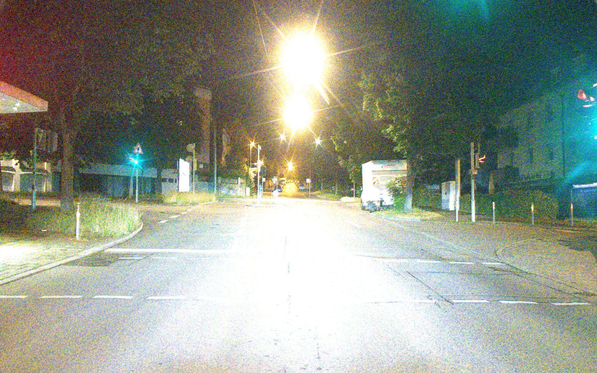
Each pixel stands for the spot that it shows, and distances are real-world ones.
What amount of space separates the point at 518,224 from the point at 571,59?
68.3 feet

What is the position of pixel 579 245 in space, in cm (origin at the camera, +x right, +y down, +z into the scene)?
(704, 142, 1335)

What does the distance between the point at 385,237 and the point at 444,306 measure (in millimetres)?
9879

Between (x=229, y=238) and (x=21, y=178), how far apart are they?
41657 mm

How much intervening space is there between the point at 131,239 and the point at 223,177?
56143mm

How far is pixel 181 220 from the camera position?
22.6 metres

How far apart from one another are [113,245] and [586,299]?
10387 millimetres

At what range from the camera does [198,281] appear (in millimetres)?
8635

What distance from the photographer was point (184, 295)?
24.8ft

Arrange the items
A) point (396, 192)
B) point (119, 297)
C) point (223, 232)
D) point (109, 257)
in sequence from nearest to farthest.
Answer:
point (119, 297)
point (109, 257)
point (223, 232)
point (396, 192)

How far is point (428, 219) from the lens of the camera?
80.8 feet

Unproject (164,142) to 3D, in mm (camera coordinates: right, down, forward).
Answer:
(-11984, -3718, 48051)

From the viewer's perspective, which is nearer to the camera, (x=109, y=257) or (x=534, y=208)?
(x=109, y=257)

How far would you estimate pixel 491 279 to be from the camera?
30.3ft

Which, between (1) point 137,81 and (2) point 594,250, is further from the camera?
(1) point 137,81

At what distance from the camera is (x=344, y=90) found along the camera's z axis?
42241 mm

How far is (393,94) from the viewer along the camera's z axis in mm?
25554

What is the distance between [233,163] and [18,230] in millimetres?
59769

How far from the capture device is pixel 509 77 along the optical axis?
27438 mm

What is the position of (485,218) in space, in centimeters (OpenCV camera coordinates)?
(873, 144, 2496)

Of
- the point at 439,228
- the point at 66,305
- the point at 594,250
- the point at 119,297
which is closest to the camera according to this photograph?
the point at 66,305

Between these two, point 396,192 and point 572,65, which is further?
point 572,65

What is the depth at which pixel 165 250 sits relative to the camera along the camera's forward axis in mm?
12602
